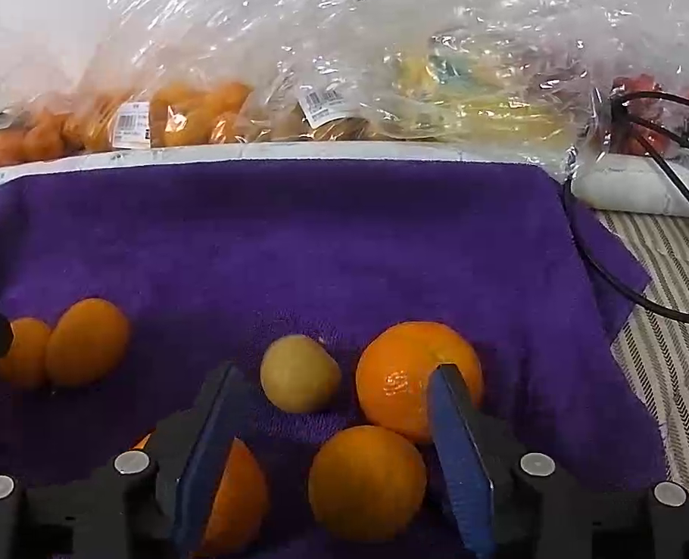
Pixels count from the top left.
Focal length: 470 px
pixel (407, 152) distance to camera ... 231 mm
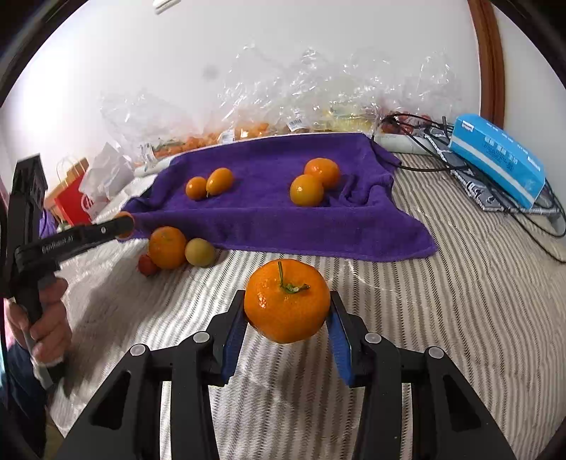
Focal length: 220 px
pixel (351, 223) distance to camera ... 159 mm
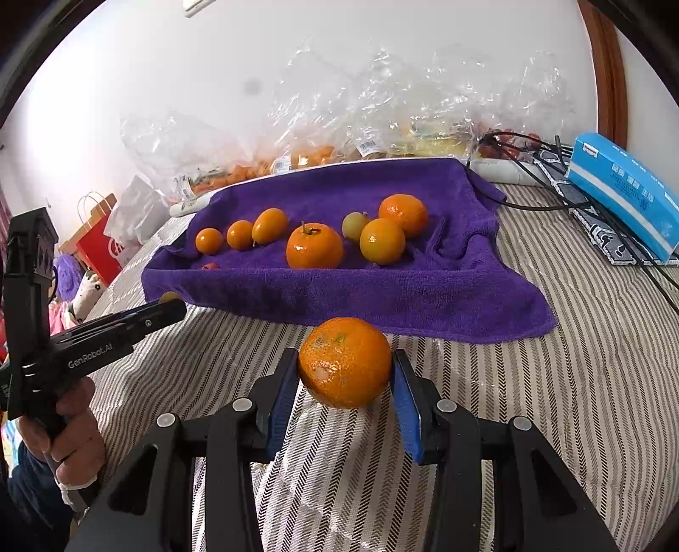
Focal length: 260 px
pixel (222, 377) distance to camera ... 161 mm
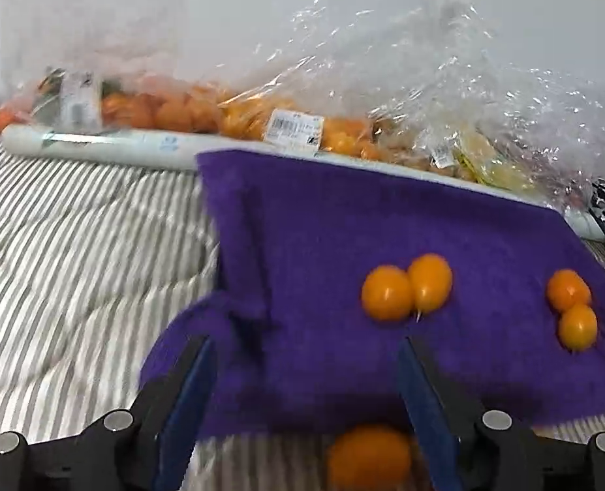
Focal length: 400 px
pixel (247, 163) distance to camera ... 294 mm
